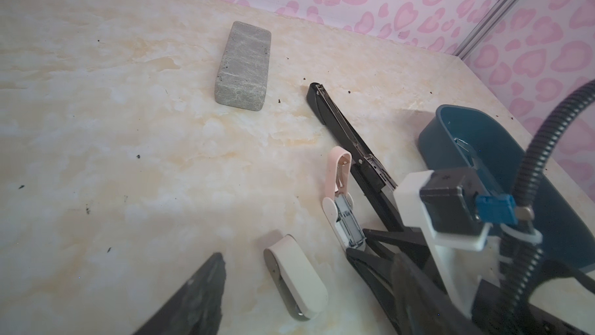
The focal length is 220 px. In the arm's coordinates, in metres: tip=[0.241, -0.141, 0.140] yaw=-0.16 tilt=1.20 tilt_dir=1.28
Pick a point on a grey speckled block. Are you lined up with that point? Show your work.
Grey speckled block: pixel (243, 70)
Spot straight below the gripper: (254, 305)
Gap right in the picture ~ -0.057 m
Gap up in the picture ~ 0.247 m
Picture right, in the arm's axes = (cos(yaw), sin(yaw)) = (cos(-0.16), sin(-0.16)) = (0.987, -0.159)
Picture up, in the arm's axes = (-sin(yaw), cos(yaw)) = (0.159, 0.987)
Move = gap right * picture right + gap up * picture up = -0.057 * (0.987, -0.159) + 0.247 * (0.159, 0.987) = (-0.017, 0.253) m
Target = tip + move = (0.241, -0.141) + (-0.017, 0.253) = (0.224, 0.112) m
Length of the move = sqrt((-0.017)**2 + 0.253**2) = 0.254 m
Lined up (within 0.02 m)? 0.254 >= 0.02, so no
